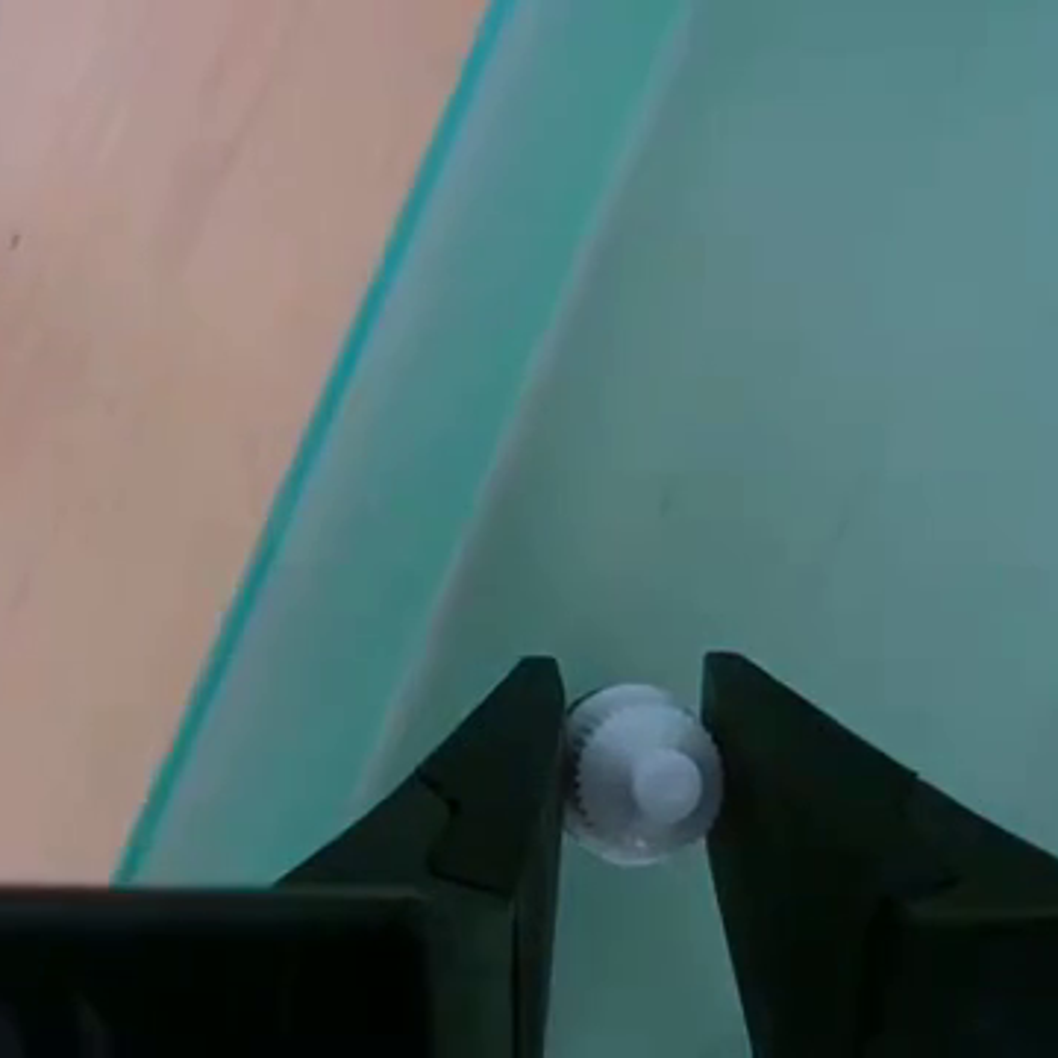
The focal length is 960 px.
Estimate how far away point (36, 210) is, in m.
0.14
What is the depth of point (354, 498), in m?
0.13
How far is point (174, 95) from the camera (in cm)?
13.7
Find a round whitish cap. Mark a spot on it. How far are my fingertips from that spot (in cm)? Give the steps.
Where the fingertips would meet: pixel (605, 705), depth: about 11.0 cm
Round whitish cap: pixel (633, 777), depth: about 8.5 cm
Forward = object depth - fingertip depth = 8.5 - 11.0 = -2.5 cm
Right of the fingertips: about 0.0 cm
Down from the fingertips: about 0.2 cm
Total distance = sqrt(forward^2 + right^2 + down^2) = sqrt((-2.5)^2 + 0.0^2 + 0.2^2) = 2.5 cm
